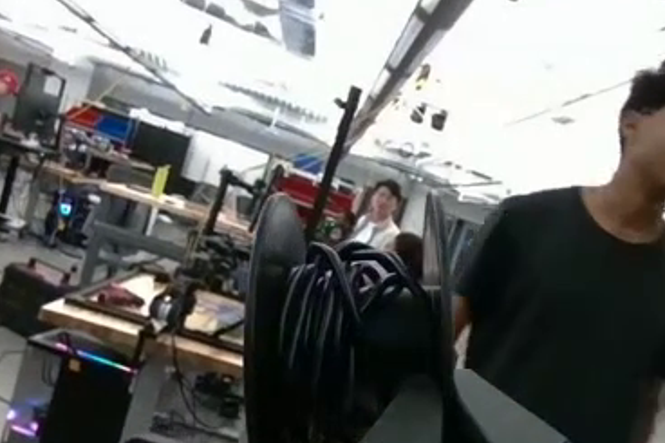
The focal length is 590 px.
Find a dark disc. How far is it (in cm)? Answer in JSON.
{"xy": [280, 245], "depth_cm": 12.3}
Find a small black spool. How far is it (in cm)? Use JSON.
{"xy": [396, 346], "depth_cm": 11.3}
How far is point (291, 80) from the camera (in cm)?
533.2
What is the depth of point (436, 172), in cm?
542.6
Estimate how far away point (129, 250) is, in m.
3.857
